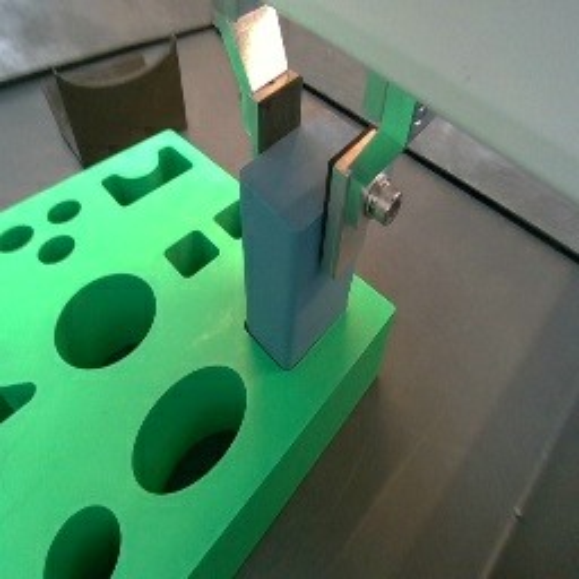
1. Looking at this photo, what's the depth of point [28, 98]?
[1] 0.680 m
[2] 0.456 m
[2] 0.456 m
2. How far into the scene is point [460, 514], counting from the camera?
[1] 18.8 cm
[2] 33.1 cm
[1] 18.8 cm
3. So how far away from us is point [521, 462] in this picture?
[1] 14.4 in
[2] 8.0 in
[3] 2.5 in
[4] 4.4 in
[2] 8.0 in
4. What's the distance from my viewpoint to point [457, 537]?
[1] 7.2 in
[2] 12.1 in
[1] 7.2 in
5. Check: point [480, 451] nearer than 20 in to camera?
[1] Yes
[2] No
[1] Yes
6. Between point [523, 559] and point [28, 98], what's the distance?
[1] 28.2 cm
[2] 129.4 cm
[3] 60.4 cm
[3] 60.4 cm
